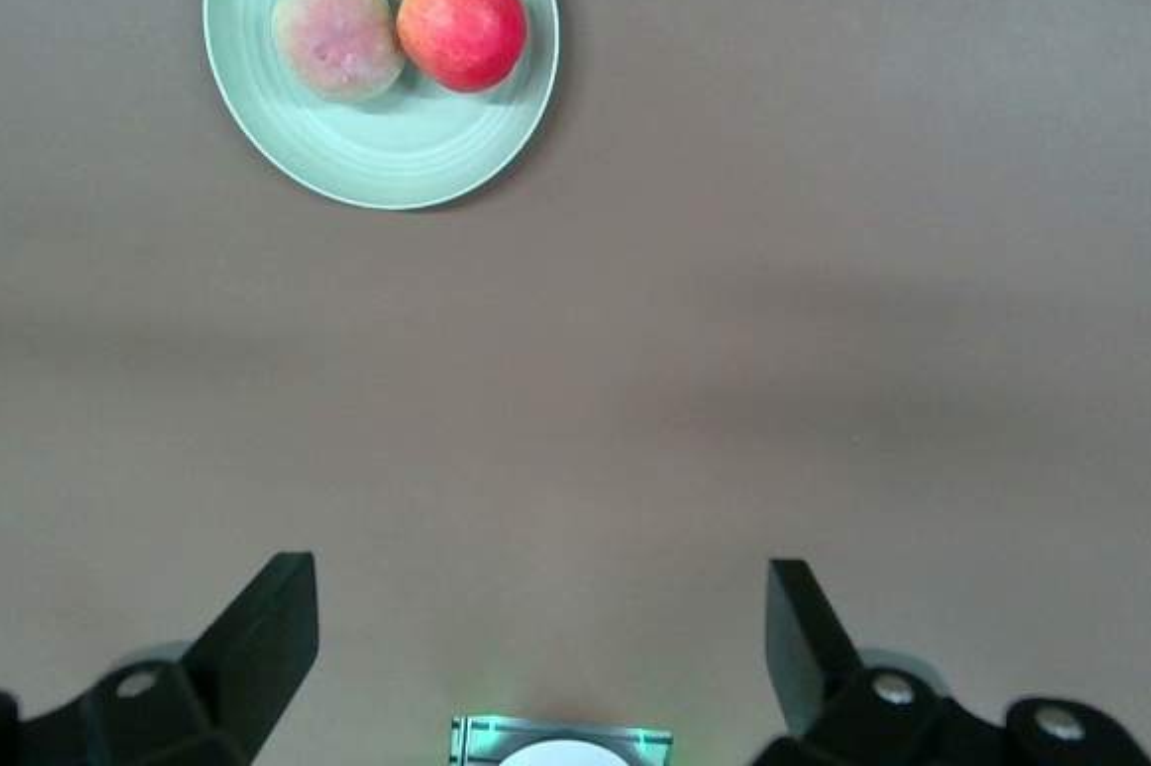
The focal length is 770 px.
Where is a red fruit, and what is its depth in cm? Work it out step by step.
Pixel: (460, 18)
Edge pixels: (399, 29), (525, 19)
Size in the image = √((525 − 399)² + (29 − 19)²) = 126 px
Real size ≈ 7.5 cm
Distance = focal length × real size / size in the image = 770 × 7.5 / 126 = 45.8 cm
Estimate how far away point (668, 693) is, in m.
0.66
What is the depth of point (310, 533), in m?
0.61
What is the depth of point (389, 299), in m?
0.56
